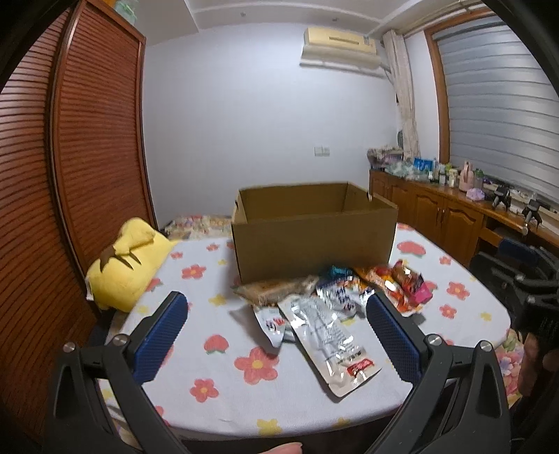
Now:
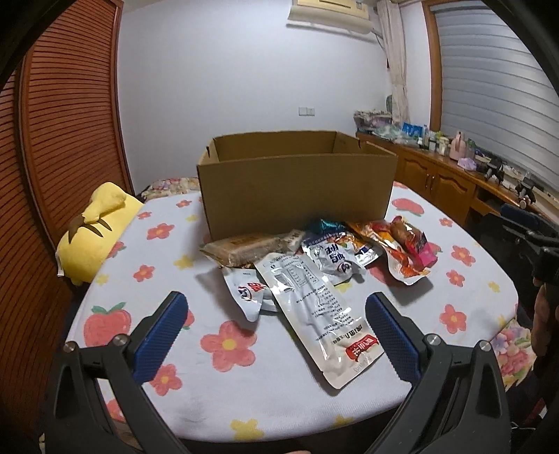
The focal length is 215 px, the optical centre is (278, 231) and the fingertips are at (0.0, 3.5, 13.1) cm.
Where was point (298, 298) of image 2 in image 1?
[311, 330]
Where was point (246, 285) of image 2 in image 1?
[271, 320]
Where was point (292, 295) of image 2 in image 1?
[307, 328]
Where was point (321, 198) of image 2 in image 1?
[333, 249]
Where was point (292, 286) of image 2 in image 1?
[307, 321]
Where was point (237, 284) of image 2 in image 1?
[265, 319]
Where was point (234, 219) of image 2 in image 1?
[261, 267]
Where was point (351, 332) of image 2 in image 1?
[352, 356]
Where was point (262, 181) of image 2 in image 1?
[285, 237]
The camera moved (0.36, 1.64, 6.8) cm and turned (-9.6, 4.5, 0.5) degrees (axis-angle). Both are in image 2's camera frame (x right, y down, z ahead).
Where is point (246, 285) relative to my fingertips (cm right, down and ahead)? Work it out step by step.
Match in image 1: (271, 320)
Lens distortion: small
With the camera's turn undone = (271, 320) rotated by (9.6, -4.5, -0.5) degrees = (255, 281)
Shift in x = 255 − 246 = 9 px, too small to triangulate
Estimated depth ≈ 21.6 cm
Right of the camera ≈ -3.3 cm
Down from the camera ≈ 5.6 cm
Offset = (right, down, depth) − fingertips = (-3.3, 5.6, 21.6) − (0.0, 3.5, 13.1) = (-3.3, 2.1, 8.5) cm
Would the fingertips close on that exact spot? no
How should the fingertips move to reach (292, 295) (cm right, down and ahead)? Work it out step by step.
Match in image 1: (307, 328)
Lens distortion: small
With the camera's turn undone = (307, 328) rotated by (9.6, -4.5, -0.5) degrees = (289, 287)
Shift in y = 287 − 295 = -8 px, too small to triangulate
Estimated depth ≈ 21.0 cm
Right of the camera ≈ 1.4 cm
Down from the camera ≈ 6.4 cm
Offset = (right, down, depth) − fingertips = (1.4, 6.4, 21.0) − (0.0, 3.5, 13.1) = (1.4, 2.9, 7.9) cm
Would the fingertips close on that exact spot? no
